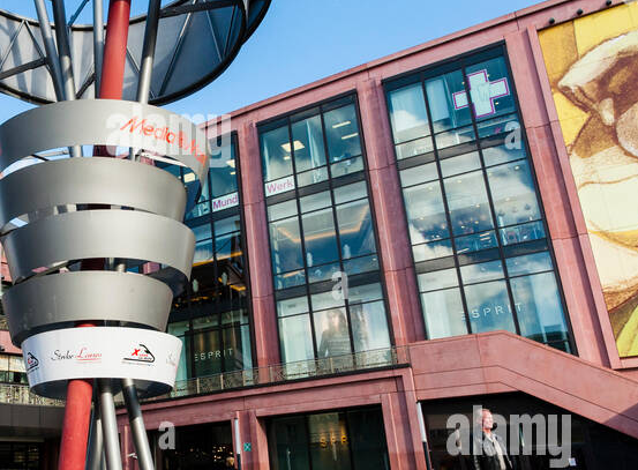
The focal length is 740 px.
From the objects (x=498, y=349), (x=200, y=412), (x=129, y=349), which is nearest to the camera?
(x=129, y=349)

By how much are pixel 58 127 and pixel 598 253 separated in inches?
1189

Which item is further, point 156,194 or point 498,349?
point 498,349

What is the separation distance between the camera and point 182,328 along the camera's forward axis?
1789 inches

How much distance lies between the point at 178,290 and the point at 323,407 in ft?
86.6

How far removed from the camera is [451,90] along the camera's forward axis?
40953 mm

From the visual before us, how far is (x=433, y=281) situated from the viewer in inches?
1532

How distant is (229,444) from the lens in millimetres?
41582

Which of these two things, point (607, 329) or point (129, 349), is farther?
point (607, 329)

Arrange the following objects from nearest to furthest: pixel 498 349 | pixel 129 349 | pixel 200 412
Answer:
pixel 129 349, pixel 498 349, pixel 200 412

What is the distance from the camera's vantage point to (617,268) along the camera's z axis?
36.1 m

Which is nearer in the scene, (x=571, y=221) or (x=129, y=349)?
(x=129, y=349)

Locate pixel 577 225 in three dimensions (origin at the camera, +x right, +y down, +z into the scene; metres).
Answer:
(11.27, -0.52, 36.65)

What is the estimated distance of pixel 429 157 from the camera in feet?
132

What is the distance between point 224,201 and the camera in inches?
1782

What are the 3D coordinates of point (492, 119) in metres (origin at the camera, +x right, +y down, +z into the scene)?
(8.40, -5.90, 39.72)

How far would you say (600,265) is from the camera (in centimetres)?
3631

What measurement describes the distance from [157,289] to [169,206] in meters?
1.37

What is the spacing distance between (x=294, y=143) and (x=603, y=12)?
16.7 m

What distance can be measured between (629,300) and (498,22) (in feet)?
49.5

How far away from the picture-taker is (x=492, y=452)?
1576 cm

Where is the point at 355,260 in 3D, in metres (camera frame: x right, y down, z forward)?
(1.71, 1.29, 40.56)

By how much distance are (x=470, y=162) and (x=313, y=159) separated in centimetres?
860
